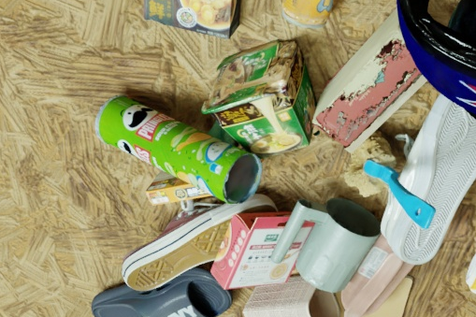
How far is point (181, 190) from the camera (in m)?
1.157
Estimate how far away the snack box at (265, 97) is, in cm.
106.5
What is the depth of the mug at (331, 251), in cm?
115.5
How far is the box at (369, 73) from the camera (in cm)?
100.4
